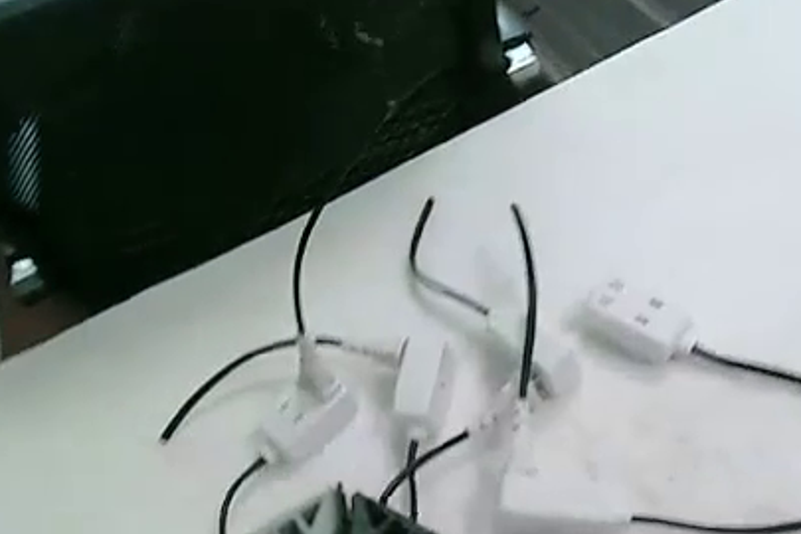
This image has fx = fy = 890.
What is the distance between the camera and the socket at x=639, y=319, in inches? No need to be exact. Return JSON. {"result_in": 17}
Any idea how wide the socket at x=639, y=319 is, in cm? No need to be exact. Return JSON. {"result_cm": 3}
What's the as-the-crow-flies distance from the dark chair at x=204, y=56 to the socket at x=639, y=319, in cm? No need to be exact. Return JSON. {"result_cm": 37}
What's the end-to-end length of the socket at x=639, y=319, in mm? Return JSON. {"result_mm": 56}
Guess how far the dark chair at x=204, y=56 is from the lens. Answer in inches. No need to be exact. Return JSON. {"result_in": 24}
